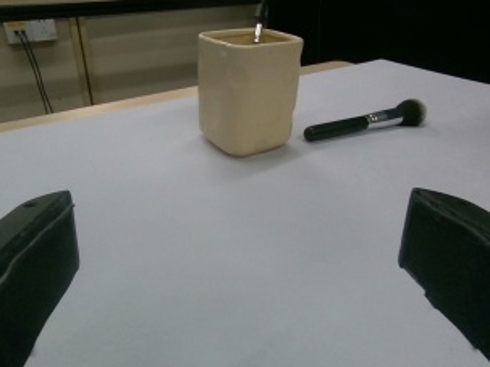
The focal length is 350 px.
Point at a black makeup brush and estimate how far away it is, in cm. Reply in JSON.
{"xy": [406, 115], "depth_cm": 41.0}
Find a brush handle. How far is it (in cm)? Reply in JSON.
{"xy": [340, 128], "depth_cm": 38.8}
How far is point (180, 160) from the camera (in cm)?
35.0
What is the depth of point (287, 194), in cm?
30.0
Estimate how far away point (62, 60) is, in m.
1.378
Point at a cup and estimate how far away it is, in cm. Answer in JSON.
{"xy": [248, 70], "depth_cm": 30.1}
